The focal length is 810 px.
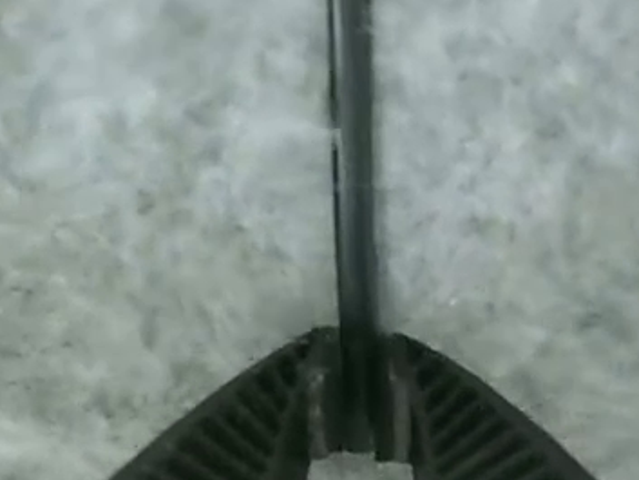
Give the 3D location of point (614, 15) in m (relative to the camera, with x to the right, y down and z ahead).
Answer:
(0.040, -0.030, 0.106)

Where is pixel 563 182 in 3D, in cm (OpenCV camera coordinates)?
(3.5, -0.8, 11.5)

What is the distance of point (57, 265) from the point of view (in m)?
0.112

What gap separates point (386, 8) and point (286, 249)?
0.116 ft

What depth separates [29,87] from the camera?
10.3cm

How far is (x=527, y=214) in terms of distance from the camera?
117 millimetres

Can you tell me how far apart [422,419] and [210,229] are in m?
0.038

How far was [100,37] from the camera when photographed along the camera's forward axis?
0.333 ft

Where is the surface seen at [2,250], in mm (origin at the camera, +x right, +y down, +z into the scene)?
(-40, 1, 111)

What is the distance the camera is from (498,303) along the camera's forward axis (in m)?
0.122

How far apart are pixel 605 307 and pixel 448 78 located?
45 mm

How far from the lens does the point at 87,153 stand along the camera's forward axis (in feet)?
0.351

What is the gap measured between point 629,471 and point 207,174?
8.8cm

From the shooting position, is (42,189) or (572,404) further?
(572,404)

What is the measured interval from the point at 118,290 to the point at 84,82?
2.8 cm

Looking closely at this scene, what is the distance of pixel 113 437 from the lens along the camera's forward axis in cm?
12.3

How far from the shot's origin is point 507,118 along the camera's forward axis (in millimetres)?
111

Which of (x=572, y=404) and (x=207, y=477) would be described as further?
(x=572, y=404)

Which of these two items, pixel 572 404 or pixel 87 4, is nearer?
pixel 87 4

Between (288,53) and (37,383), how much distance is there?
0.187 ft

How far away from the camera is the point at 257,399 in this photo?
10.7 cm
